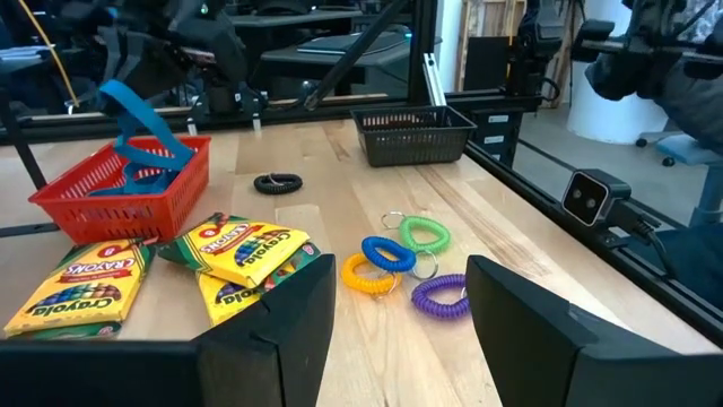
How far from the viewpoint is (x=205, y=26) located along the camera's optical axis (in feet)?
1.107

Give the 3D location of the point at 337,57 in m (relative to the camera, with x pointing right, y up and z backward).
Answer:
(-0.065, 0.351, -0.857)

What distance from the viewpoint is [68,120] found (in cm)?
58.3

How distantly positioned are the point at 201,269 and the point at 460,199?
0.898 feet

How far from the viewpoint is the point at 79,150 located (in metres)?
0.520

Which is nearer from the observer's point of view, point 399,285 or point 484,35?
point 399,285

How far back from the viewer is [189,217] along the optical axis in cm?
37.2

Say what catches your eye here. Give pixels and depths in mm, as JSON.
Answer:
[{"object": "red tray", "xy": [127, 172], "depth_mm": 389}]

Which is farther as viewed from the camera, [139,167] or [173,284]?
[139,167]

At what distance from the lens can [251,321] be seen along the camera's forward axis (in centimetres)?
6.5

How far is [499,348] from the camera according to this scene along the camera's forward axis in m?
0.085

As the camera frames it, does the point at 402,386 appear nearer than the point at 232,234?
Yes

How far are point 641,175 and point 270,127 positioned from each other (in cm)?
248.8

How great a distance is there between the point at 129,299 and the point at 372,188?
26.2 centimetres

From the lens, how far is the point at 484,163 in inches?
20.22

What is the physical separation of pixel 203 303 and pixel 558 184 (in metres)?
2.252

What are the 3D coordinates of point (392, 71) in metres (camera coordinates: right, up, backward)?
(0.063, 0.305, -0.827)

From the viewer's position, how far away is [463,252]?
32.7 centimetres
